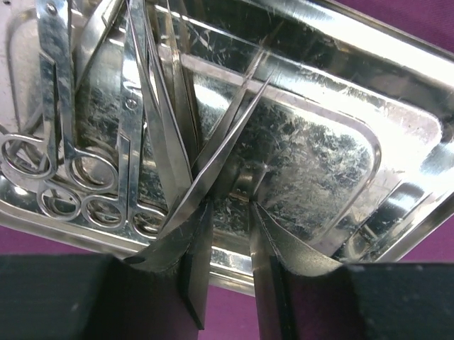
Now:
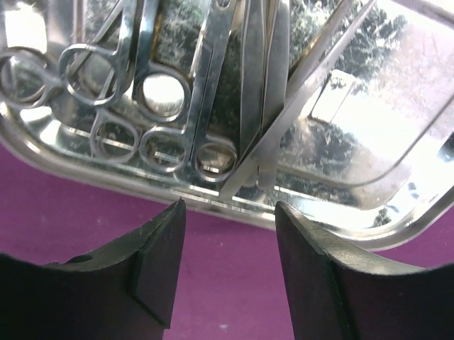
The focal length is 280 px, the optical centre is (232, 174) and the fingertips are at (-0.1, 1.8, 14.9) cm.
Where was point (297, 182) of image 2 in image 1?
[231, 243]
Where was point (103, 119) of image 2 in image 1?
[45, 187]
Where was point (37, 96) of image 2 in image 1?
out of view
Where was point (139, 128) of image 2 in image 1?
[78, 194]
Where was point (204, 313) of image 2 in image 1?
out of view
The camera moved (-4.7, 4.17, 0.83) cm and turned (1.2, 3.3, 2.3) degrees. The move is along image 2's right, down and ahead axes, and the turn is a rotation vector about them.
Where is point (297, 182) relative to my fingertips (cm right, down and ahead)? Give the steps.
Same point in image 1: (231, 243)
Lens distortion: small
With the camera's turn undone = (231, 243) rotated by (-1.2, -3.3, -2.3) degrees = (218, 250)
Parallax in x = 218 - 297 = -79 px
Pixels from centre = 218 - 232 = -14 px
Depth = (focal length * move right - pixels from centre * move ahead) / parallax = (280 * (-4.7) - (-14) * 0.83) / (-79) = (-1316 - (-11.62)) / (-79) = -1304.38 / (-79) = 16.5 cm
Right of the camera = (x - centre x) * depth / focal length = (297 - 232) * 16.5 / 280 = 3.8 cm
Down from the camera = (y - centre y) * depth / focal length = (182 - 174) * 16.5 / 280 = 0.5 cm
Offset = (right, down, depth) - fingertips = (3.8, 0.5, 16.5) - (-0.1, 1.8, 14.9) = (3.9, -1.3, 1.6) cm
Between the fingers? no
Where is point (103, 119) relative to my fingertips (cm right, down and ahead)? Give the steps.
Same point in image 1: (45, 187)
Lens distortion: small
With the camera's turn undone = (45, 187) rotated by (-1.2, -3.3, -2.3) degrees = (21, 202)
Parallax in y = 202 - 119 = 83 px
Pixels from centre = 202 - 174 = 28 px
Depth = (focal length * move down - pixels from centre * move ahead) / parallax = (280 * 4.17 - 28 * 0.83) / 83 = (1167.6 - 23.24) / 83 = 1144.36 / 83 = 13.8 cm
Right of the camera = (x - centre x) * depth / focal length = (103 - 232) * 13.8 / 280 = -6.4 cm
Down from the camera = (y - centre y) * depth / focal length = (119 - 174) * 13.8 / 280 = -2.7 cm
Offset = (right, down, depth) - fingertips = (-6.4, -2.7, 13.8) - (-0.1, 1.8, 14.9) = (-6.3, -4.5, -1.1) cm
Between the fingers? no
